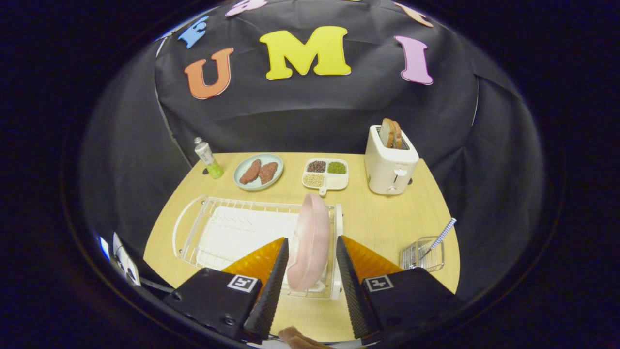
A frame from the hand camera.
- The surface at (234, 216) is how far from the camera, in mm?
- roughly 420 mm
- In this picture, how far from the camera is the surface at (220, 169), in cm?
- roughly 58.1 cm
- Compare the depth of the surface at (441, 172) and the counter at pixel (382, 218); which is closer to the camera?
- the counter at pixel (382, 218)
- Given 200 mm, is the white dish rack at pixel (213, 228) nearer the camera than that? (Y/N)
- N
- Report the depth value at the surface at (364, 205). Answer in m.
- roughly 0.454 m
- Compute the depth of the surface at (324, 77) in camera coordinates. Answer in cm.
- roughly 49.3 cm
